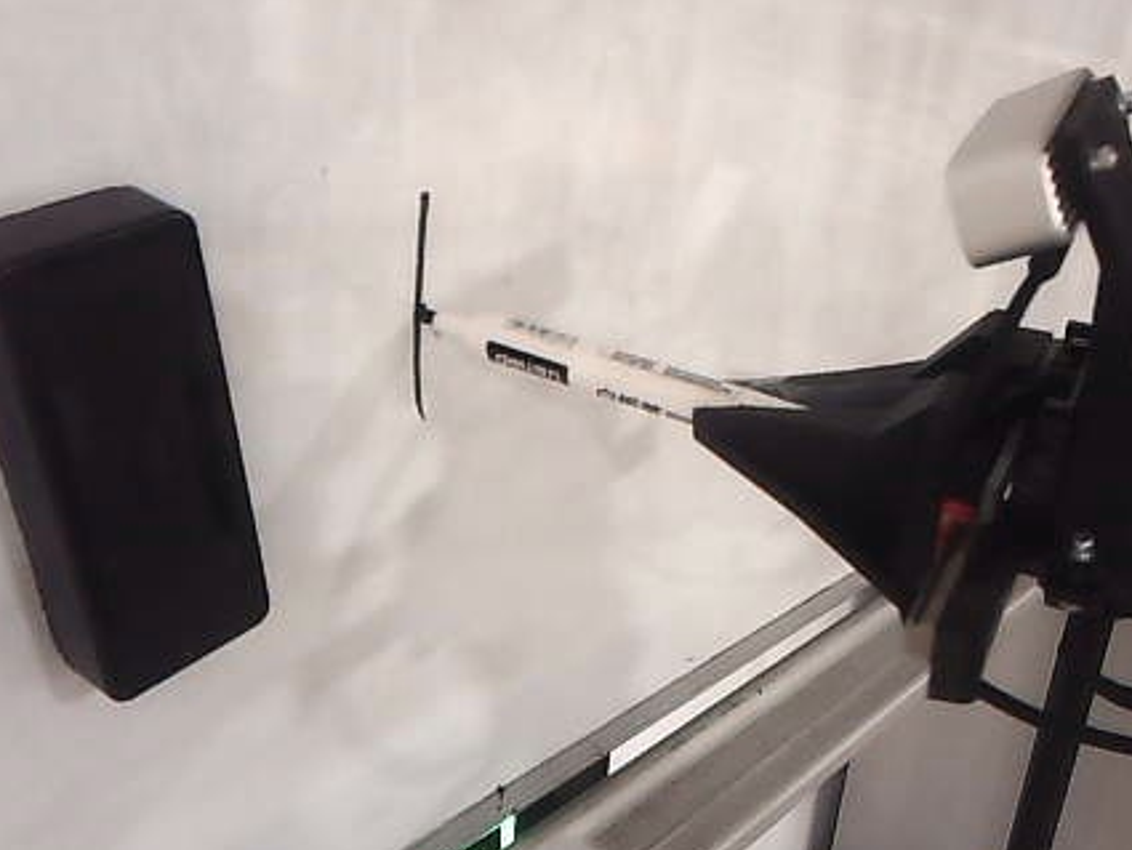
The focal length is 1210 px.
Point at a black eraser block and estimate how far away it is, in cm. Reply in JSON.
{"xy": [81, 310], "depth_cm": 26.9}
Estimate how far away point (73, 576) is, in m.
0.296
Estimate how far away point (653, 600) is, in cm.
56.5
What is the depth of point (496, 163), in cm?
38.6
